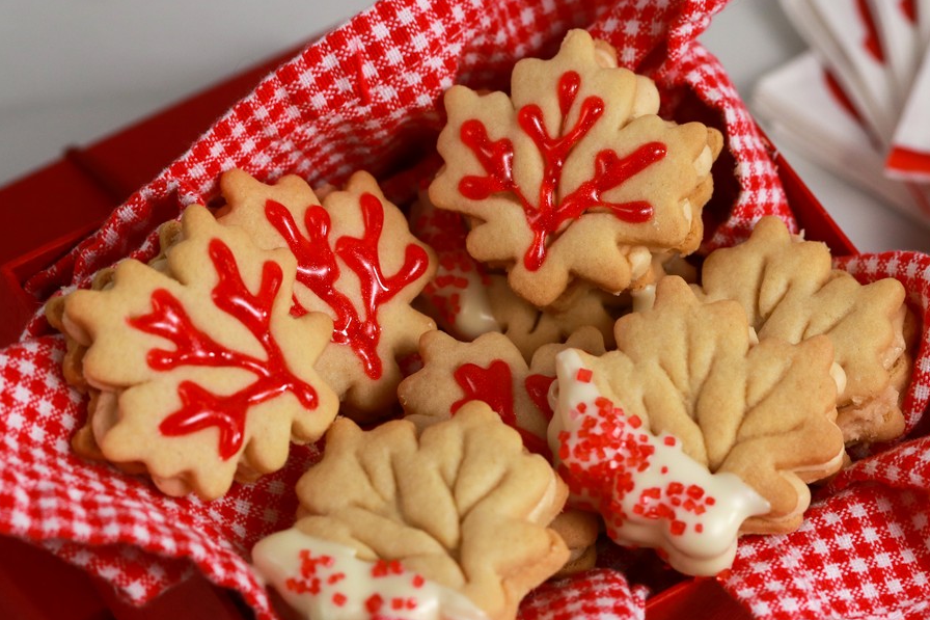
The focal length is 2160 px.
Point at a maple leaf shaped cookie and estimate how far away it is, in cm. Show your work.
Location: (417, 531)
Edges: (263, 573), (565, 488)
Size in the image = √((565 - 263)² + (573 - 488)²) = 314 px
True size ≈ 7.0 cm
Distance = focal length · true size / size in the image = 2160 · 7.0 / 314 = 48.2 cm
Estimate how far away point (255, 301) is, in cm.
50.4
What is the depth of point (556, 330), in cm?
54.4
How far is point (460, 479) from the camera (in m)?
0.488
